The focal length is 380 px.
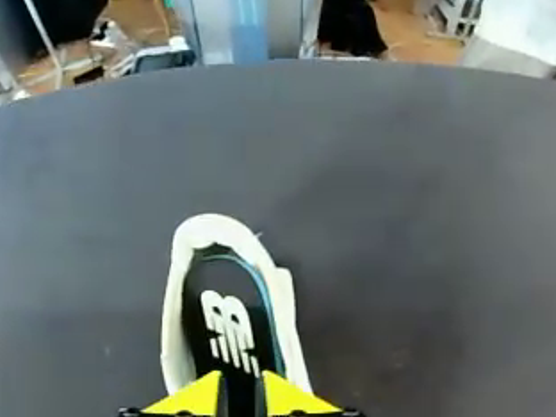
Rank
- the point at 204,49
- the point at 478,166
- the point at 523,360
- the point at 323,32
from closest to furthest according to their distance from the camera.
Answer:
the point at 523,360 < the point at 478,166 < the point at 204,49 < the point at 323,32

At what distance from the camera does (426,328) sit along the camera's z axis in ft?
0.96

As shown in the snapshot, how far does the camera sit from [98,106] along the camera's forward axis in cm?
42.8

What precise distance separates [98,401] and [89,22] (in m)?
2.17

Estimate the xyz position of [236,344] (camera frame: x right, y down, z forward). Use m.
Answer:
(-0.025, 0.084, 0.221)

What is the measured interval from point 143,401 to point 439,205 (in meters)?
0.32

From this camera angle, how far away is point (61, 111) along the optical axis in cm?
42.7

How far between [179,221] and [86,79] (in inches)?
63.85

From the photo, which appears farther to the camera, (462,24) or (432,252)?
(462,24)

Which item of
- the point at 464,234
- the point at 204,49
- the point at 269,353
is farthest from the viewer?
the point at 204,49

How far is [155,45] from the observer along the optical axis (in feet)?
5.55

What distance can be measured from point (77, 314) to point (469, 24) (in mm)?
2163

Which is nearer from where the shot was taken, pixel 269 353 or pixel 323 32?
pixel 269 353

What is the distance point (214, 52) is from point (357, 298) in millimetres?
685

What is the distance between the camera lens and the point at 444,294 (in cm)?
30.7

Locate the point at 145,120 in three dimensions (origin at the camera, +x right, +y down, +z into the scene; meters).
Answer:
(-0.152, -0.104, 0.410)

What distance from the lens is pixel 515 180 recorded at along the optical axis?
1.212 ft

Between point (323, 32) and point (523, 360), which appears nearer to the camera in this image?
point (523, 360)

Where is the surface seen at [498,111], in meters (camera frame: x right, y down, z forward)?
(0.291, -0.130, 0.425)

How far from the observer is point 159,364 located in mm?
276

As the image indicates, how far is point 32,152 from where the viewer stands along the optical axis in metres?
0.39

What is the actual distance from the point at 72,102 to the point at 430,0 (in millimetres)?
2019

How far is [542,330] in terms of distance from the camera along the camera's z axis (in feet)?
0.94
